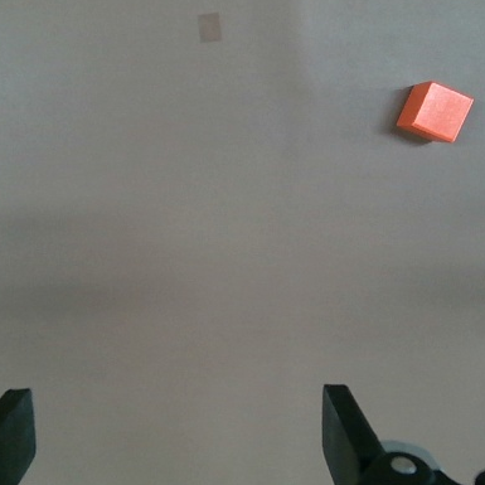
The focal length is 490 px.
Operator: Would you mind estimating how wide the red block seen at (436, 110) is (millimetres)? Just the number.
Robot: 61
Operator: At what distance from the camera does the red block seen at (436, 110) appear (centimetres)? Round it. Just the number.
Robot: 49
